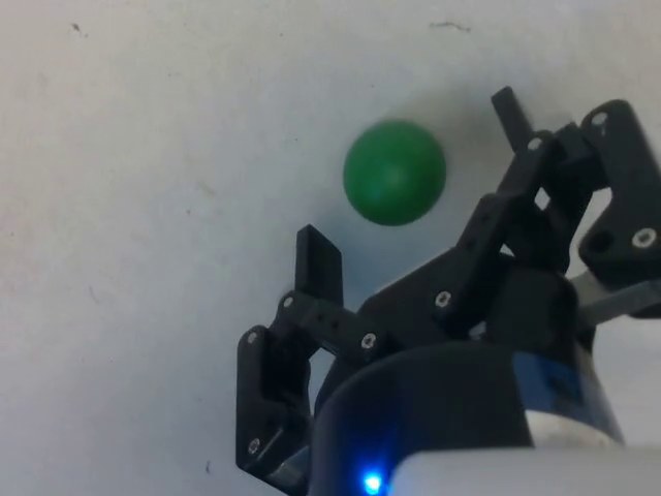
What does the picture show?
A black robotic gripper is reaching toward a round green object on a pale, lightly marked surface.
What's the camera's distance to the ball at (395, 173)? A rough figure will do.
Approximately 25 centimeters.
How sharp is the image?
Slightly soft and grainy
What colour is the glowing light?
The glowing light is blue.
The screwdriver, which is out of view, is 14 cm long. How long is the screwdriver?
The screwdriver is 14 cm long.
